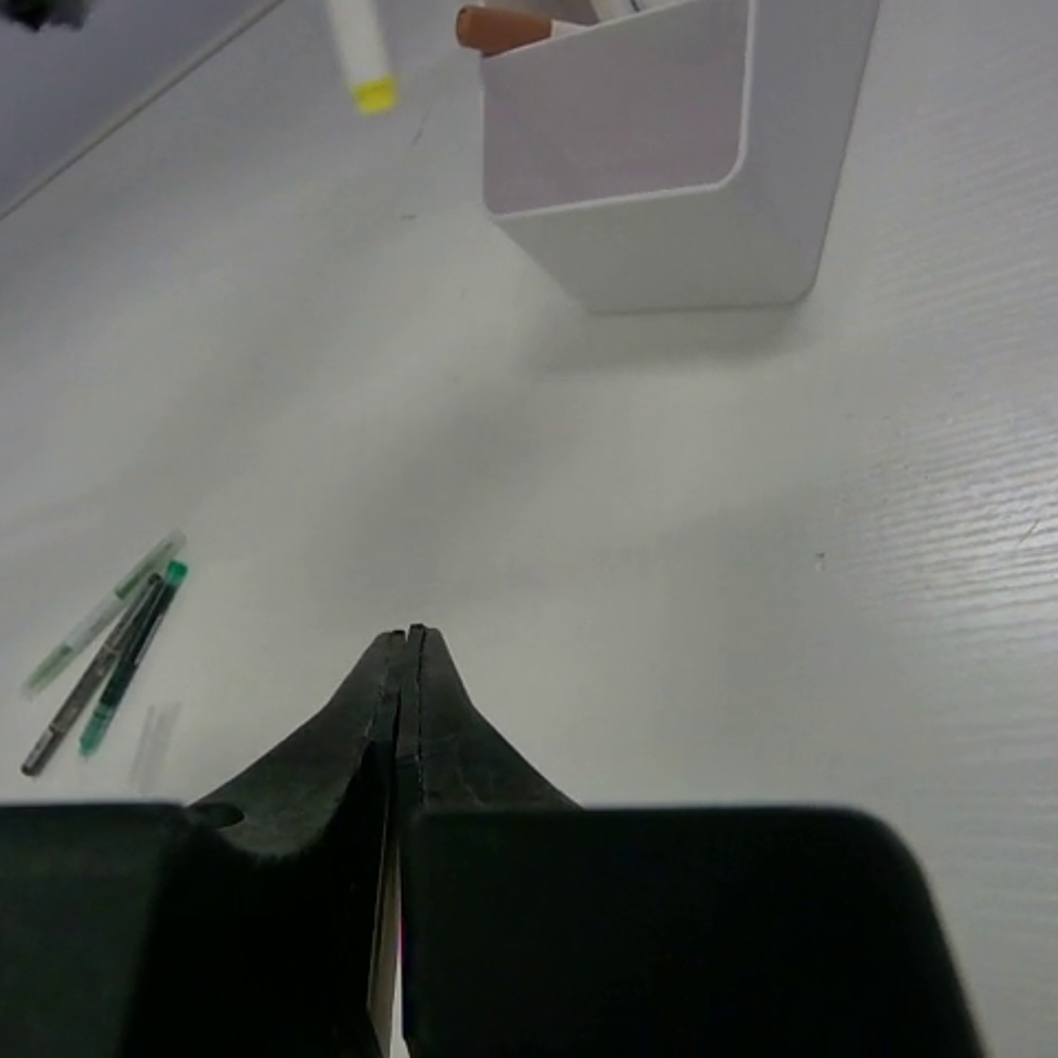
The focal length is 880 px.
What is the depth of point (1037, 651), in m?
0.227
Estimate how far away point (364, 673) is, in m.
0.121
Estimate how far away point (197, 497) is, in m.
0.477
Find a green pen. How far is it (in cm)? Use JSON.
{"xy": [164, 552], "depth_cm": 47.7}
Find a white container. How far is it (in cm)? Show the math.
Pixel: (668, 142)
Endpoints: (486, 155), (843, 155)
Apparent span = 843 − 486 = 357 px
True span ≈ 12.1 cm
Depth = focal length × true span / apparent span = 880 × 12.1 / 357 = 29.8 cm
